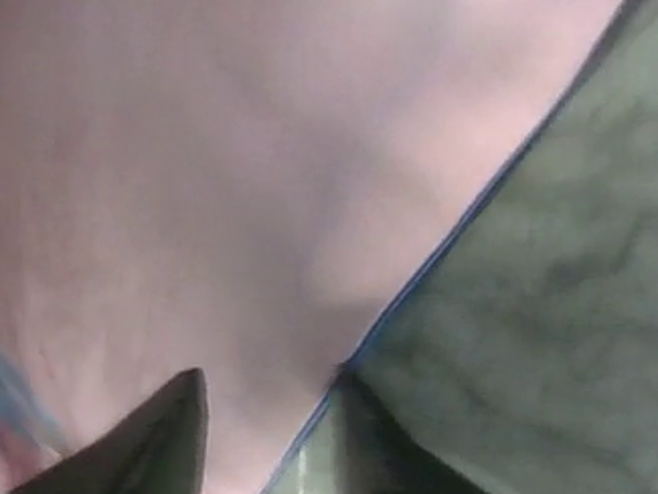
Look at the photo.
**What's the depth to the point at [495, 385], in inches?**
I'd say 4.8 in.

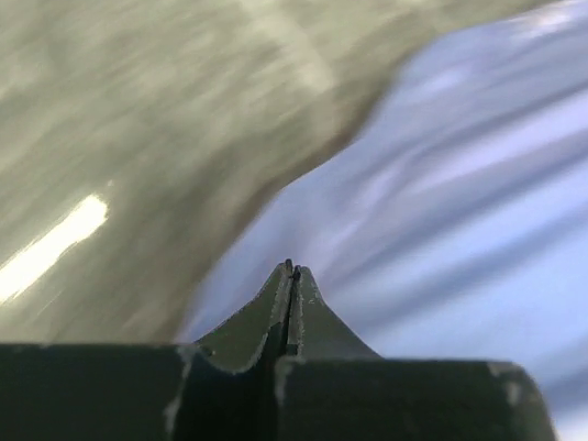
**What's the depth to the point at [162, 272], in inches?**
I'd say 11.1 in.

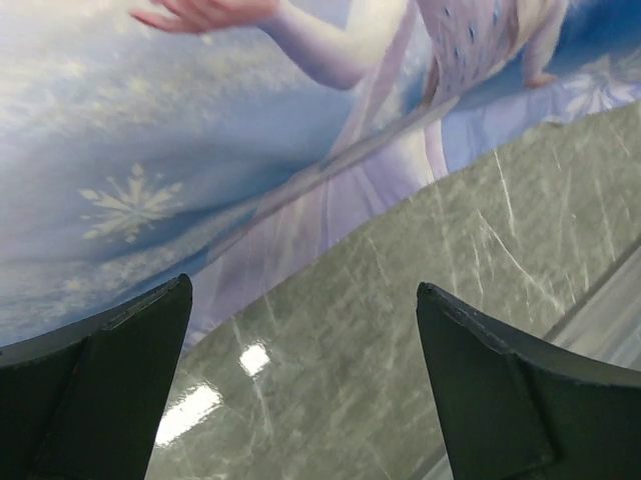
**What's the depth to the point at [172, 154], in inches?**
I'd say 6.5 in.

